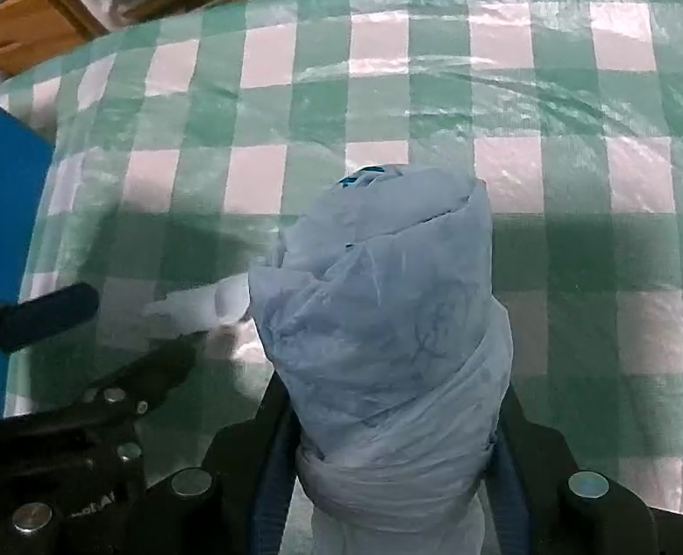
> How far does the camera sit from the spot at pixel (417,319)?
The depth is 8.0 cm.
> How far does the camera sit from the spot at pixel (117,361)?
The depth is 24.5 cm.
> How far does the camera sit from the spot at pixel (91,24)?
The depth is 76.3 cm.
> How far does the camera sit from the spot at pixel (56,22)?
The depth is 72.4 cm.
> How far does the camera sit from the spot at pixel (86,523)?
The depth is 7.4 cm.
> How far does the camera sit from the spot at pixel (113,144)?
The depth is 27.5 cm.
